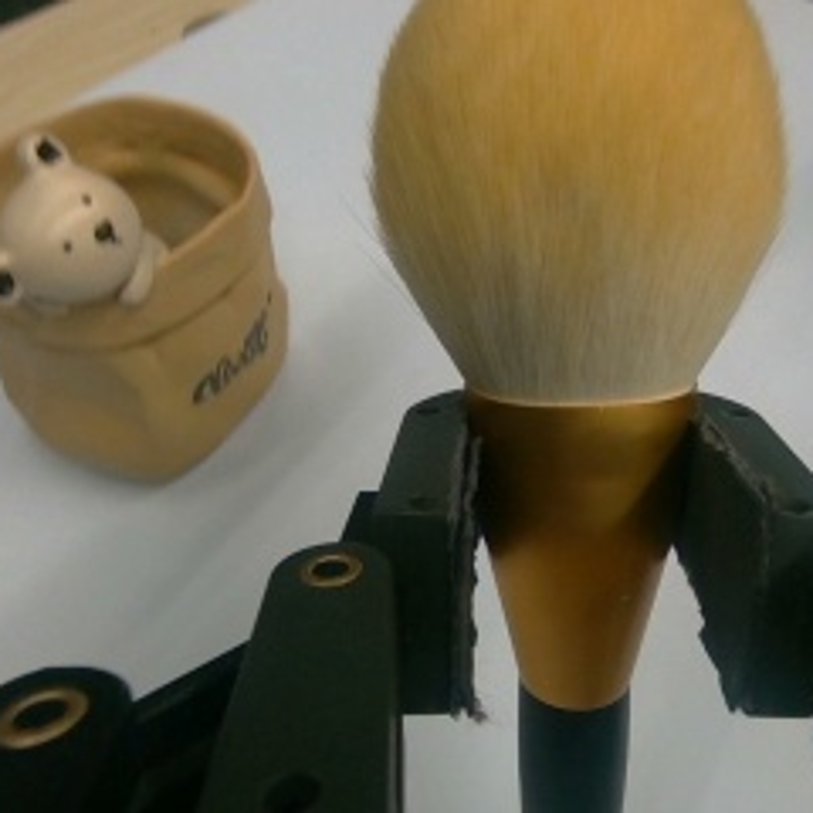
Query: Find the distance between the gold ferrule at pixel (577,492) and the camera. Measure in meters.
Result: 0.082
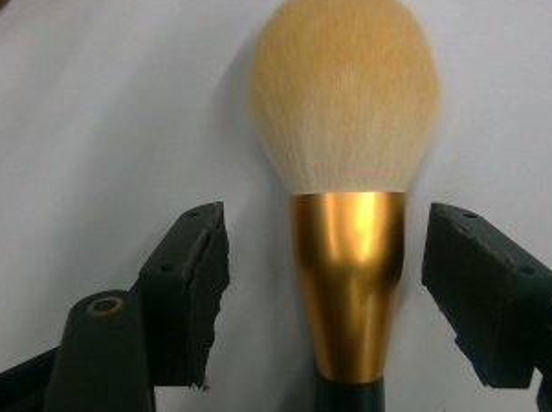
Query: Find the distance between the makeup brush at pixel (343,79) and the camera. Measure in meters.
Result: 0.084
